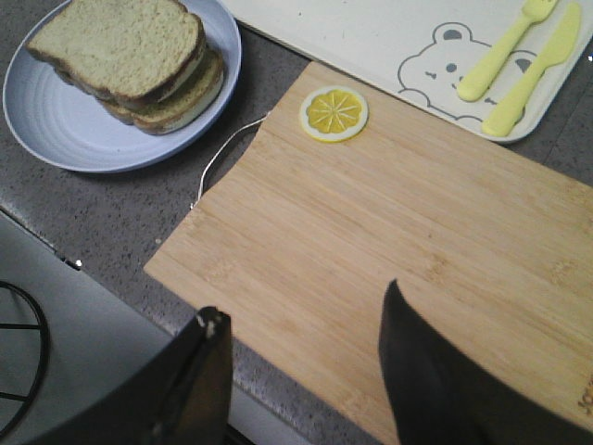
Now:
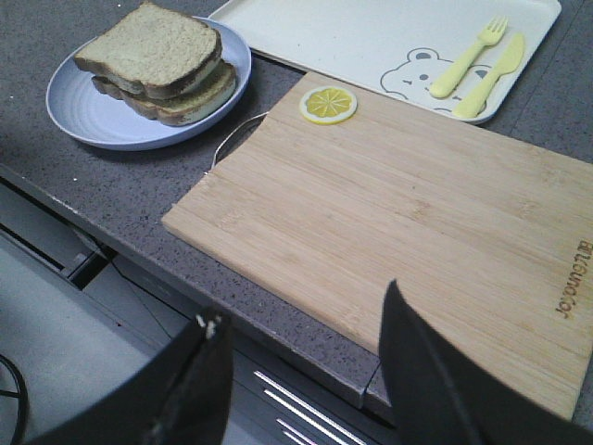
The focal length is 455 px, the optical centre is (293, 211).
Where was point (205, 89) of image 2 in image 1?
[187, 89]
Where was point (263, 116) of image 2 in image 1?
[257, 125]
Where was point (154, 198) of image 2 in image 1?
[136, 231]
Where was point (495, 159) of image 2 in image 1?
[528, 200]
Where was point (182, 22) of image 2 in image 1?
[154, 2]
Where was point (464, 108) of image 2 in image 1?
[497, 120]
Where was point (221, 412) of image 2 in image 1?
on the gripper
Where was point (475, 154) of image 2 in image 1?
[505, 191]
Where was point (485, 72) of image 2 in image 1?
[529, 63]
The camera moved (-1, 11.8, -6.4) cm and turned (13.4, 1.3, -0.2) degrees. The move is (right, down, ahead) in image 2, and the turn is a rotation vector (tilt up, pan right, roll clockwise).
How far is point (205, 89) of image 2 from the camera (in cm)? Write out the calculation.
Match in image 1: (187, 89)
Lens distortion: small
With the camera's turn undone = (187, 89) rotated by (-13.4, -1.3, 0.2) degrees = (180, 197)
Disparity in y = 197 - 89 = 108 px
Pixels from centre = 197 - 211 = -14 px
Depth = (focal length * move down - pixels from centre * move ahead) / disparity = (455 * 11.8 - (-14) * (-6.4)) / 108 = (5369 - 89.6) / 108 = 5279.4 / 108 = 48.9 cm
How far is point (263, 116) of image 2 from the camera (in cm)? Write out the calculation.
Match in image 1: (257, 125)
Lens distortion: small
With the camera's turn undone = (257, 125) rotated by (-13.4, -1.3, 0.2) degrees = (247, 232)
Disparity in y = 232 - 116 = 116 px
Pixels from centre = 232 - 211 = 21 px
Depth = (focal length * move down - pixels from centre * move ahead) / disparity = (455 * 11.8 - 21 * (-6.4)) / 116 = (5369 - (-134.4)) / 116 = 5503.4 / 116 = 47.4 cm
